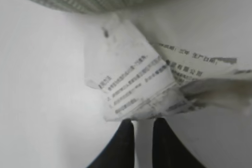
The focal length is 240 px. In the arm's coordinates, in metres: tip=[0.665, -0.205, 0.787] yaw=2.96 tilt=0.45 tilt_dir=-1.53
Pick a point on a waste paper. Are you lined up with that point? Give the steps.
Waste paper: pixel (155, 79)
Going straight down, the gripper lands at: (146, 132)
Offset right in the image ≈ 0.006 m
Offset up in the image ≈ 0.030 m
Image right, in the arm's axes = (cos(yaw), sin(yaw)) = (cos(2.96), sin(2.96)) = (-0.984, 0.181)
Image up, in the arm's axes = (-sin(yaw), cos(yaw)) = (-0.181, -0.984)
Move = offset right × image right + offset up × image up = 0.006 × (-0.984, 0.181) + 0.030 × (-0.181, -0.984) = (-0.011, -0.028) m
Goal = tip + move = (0.665, -0.205) + (-0.011, -0.028) = (0.654, -0.233) m
Distance to move = √((-0.011)² + (-0.028)²) = 0.030 m
Lined up (within 0.02 m)? 0.030 ≥ 0.02, so no
